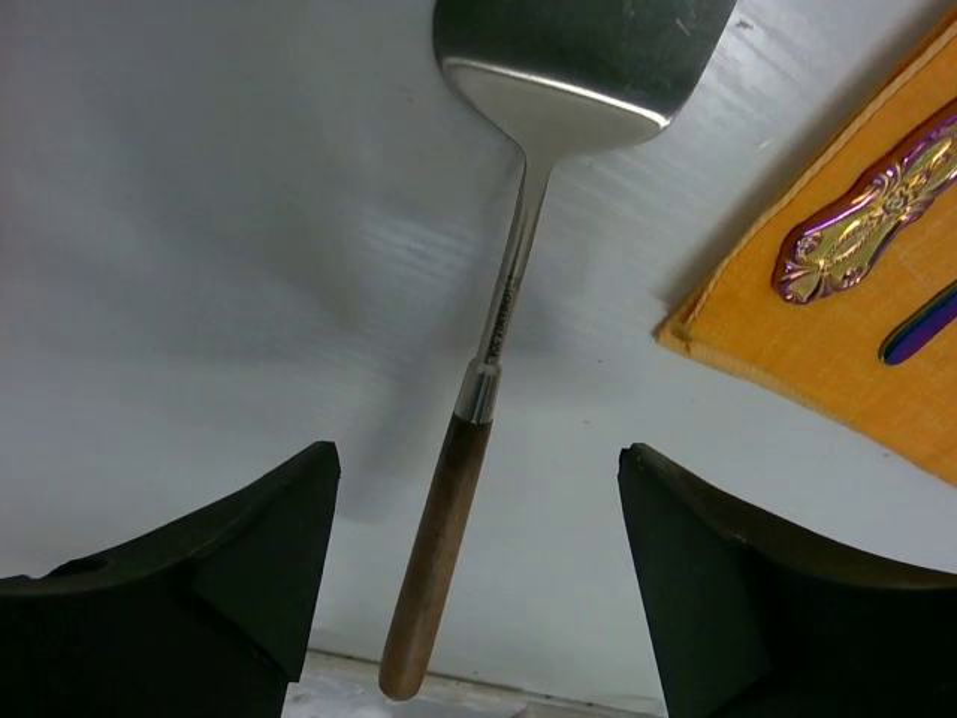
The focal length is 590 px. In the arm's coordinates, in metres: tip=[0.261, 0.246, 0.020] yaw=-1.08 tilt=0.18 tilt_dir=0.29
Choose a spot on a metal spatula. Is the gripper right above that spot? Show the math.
Metal spatula: at (573, 75)
Going straight down, the gripper lands at: (477, 428)
Gap right in the picture ≈ 0.022 m
Gap up in the picture ≈ 0.080 m
Picture right, in the arm's axes = (cos(yaw), sin(yaw)) = (cos(-1.08), sin(-1.08)) = (0.471, -0.882)
Picture up, in the arm's axes = (-sin(yaw), cos(yaw)) = (0.882, 0.471)
Move = gap right × picture right + gap up × picture up = 0.022 × (0.471, -0.882) + 0.080 × (0.882, 0.471) = (0.081, 0.018) m
Target = tip + move = (0.261, 0.246) + (0.081, 0.018) = (0.342, 0.264) m
Distance to move = √(0.081² + 0.018²) = 0.083 m
Lined up (within 0.02 m)? 0.083 ≥ 0.02, so no
